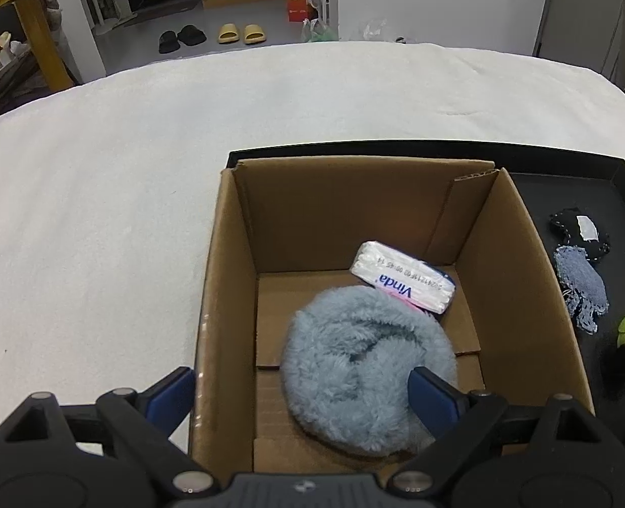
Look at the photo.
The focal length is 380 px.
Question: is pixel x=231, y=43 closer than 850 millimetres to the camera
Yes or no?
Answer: No.

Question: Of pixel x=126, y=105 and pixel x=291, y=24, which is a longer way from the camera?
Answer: pixel x=291, y=24

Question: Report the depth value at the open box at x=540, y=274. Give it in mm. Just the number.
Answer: 153

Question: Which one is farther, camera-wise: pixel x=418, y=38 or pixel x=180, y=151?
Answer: pixel x=418, y=38

